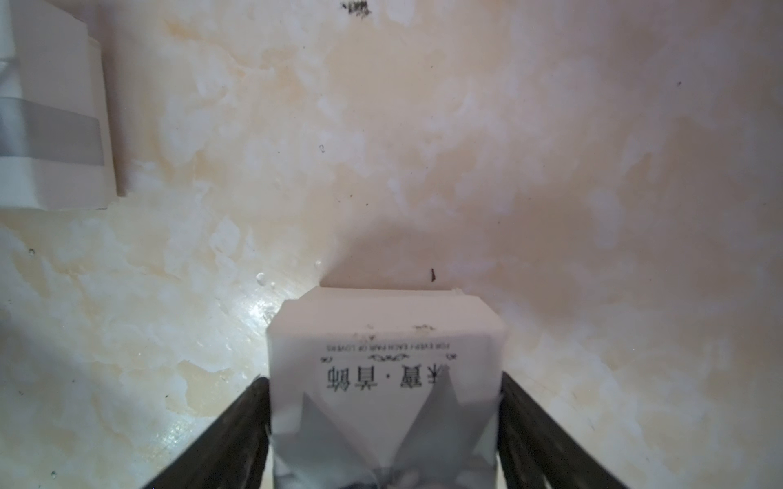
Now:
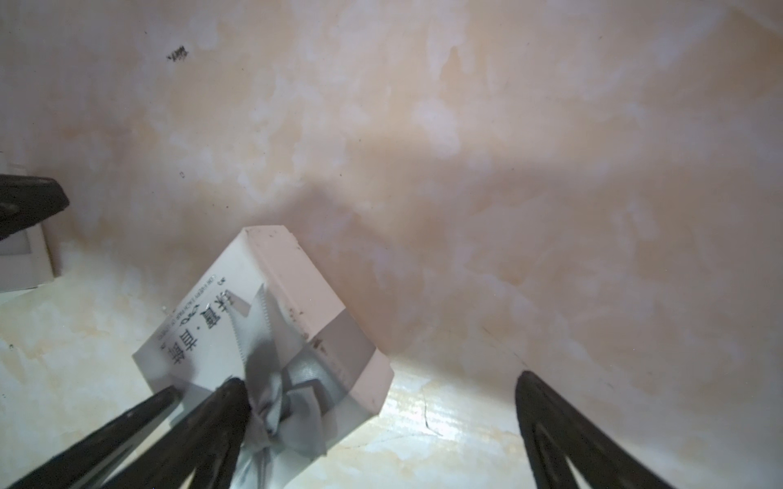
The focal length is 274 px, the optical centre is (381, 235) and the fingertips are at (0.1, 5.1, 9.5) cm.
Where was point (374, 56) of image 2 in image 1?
[574, 124]
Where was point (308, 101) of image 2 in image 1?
[492, 136]
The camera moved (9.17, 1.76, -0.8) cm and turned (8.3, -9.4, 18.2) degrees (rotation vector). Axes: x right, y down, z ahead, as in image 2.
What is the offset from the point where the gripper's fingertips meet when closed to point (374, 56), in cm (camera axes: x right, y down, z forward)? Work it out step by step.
Same point in image 1: (574, 124)
Lens distortion: small
With the camera's turn undone = (574, 124) rotated by (-8.3, 9.4, -18.2) degrees = (590, 93)
Shift in x = 590 - 374 = 216 px
Pixels from centre = 590 - 381 = 209 px
Depth = (focal length · move right - pixels from centre · move ahead) / shift = (274 · 9.17 - 209 · (-0.8)) / 216 = (2512.58 - (-167.2)) / 216 = 2679.78 / 216 = 12.4 cm
Right of the camera ≈ -0.3 cm
Down from the camera ≈ -7.5 cm
From the fingertips = (right, down, depth) - fingertips = (-0.3, -7.5, 12.4) - (0.1, 5.1, 9.5) = (-0.4, -12.6, 2.9) cm
Would the fingertips close on that exact spot? no
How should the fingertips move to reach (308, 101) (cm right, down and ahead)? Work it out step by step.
Same point in image 1: (492, 136)
Lens distortion: small
With the camera's turn undone = (492, 136) rotated by (-8.3, 9.4, -18.2) degrees = (508, 136)
Shift in x = 508 - 308 = 200 px
Pixels from centre = 508 - 381 = 127 px
Depth = (focal length · move right - pixels from centre · move ahead) / shift = (274 · 9.17 - 127 · (-0.8)) / 200 = (2512.58 - (-101.6)) / 200 = 2614.18 / 200 = 13.1 cm
Right of the camera ≈ -3.5 cm
Down from the camera ≈ -6.0 cm
From the fingertips = (right, down, depth) - fingertips = (-3.5, -6.0, 13.1) - (0.1, 5.1, 9.5) = (-3.6, -11.1, 3.6) cm
Would the fingertips close on that exact spot? no
